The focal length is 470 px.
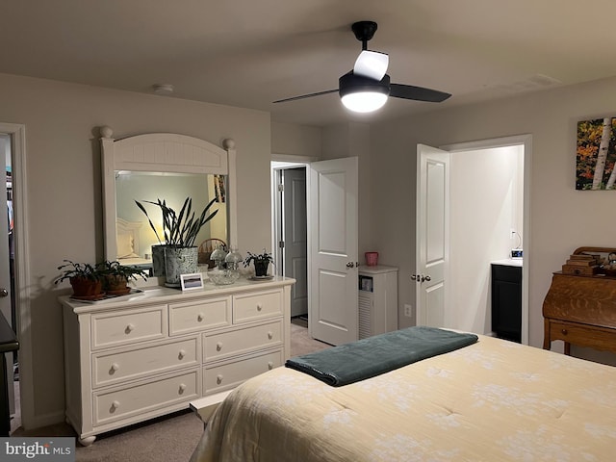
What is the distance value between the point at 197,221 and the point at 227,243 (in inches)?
13.0

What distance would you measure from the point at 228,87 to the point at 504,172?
3.23 m

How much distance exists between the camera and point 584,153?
10.9 ft

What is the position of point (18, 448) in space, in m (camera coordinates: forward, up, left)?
(2.35, -1.08, 1.44)

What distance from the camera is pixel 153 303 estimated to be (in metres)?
3.12

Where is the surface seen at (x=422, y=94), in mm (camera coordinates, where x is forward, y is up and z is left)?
(2551, 736, -616)

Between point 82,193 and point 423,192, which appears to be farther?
point 423,192

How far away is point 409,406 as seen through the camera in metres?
1.75

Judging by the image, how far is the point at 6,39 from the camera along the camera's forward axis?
237 centimetres

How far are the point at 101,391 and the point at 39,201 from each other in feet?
4.25

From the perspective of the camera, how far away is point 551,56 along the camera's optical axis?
2.72 metres

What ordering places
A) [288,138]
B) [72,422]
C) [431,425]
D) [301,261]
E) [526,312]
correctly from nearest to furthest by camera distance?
1. [431,425]
2. [72,422]
3. [526,312]
4. [288,138]
5. [301,261]

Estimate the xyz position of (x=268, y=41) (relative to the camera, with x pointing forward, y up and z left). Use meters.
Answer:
(2.44, 0.98, 0.21)

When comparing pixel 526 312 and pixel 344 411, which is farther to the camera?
pixel 526 312

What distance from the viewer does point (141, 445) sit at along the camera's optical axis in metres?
2.92

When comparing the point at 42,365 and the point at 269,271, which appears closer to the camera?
the point at 42,365

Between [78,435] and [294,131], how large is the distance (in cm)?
322

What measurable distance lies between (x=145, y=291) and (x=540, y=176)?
305cm

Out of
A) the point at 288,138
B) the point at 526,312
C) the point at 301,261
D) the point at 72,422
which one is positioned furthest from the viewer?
the point at 301,261

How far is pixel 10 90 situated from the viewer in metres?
3.00

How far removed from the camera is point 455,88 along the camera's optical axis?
11.2 feet

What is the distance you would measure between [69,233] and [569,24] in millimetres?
3191

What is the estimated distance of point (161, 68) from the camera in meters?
2.87
